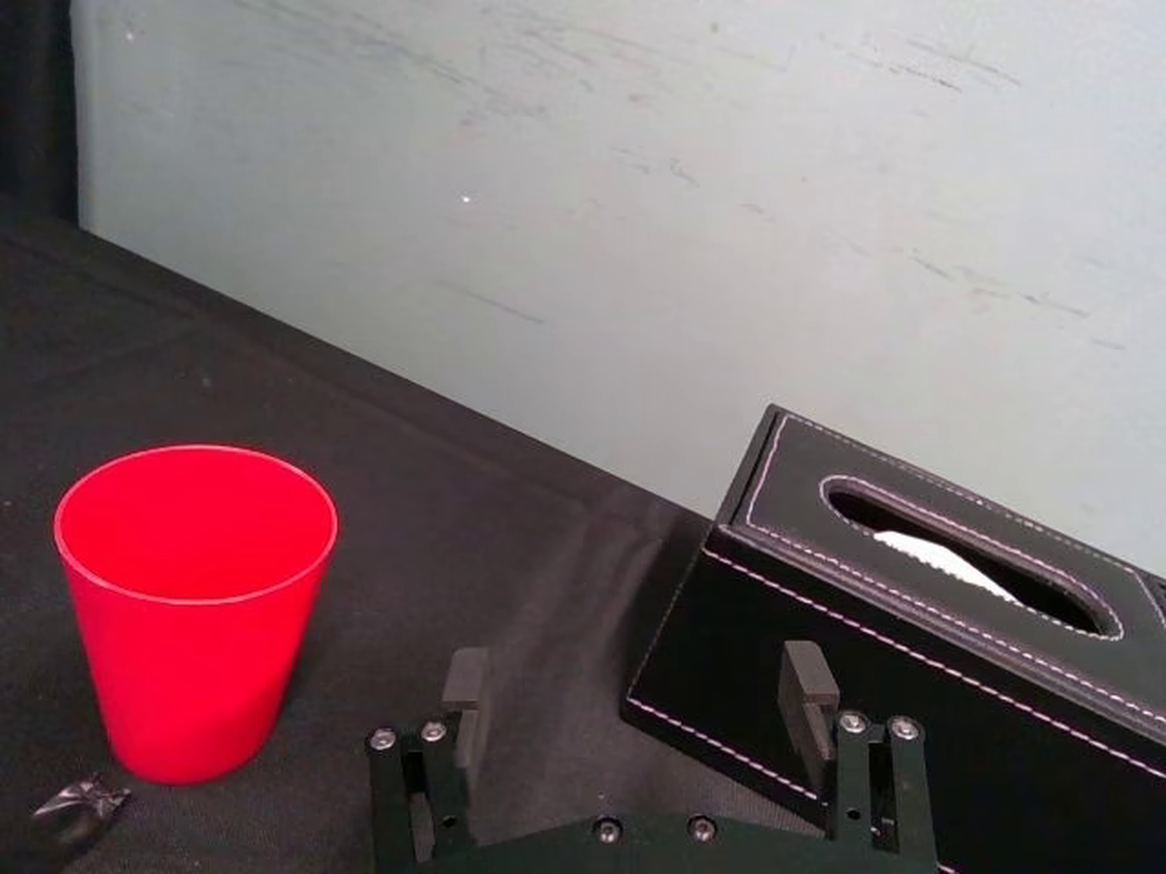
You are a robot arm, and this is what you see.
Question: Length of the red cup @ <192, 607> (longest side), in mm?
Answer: Approx. 94 mm

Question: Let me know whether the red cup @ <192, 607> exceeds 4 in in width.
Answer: No

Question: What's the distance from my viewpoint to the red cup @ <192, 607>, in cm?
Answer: Approx. 15.7 cm

